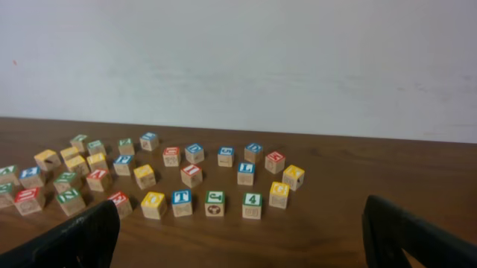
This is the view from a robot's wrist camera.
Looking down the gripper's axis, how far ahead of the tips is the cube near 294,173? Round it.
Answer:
0.31 meters
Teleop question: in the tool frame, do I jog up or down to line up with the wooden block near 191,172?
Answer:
Down
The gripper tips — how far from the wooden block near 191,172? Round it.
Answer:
0.37 meters
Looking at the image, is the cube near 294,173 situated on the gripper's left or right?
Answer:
Right
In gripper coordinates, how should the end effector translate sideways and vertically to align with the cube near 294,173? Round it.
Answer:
Right by 0.11 meters; down by 0.18 meters
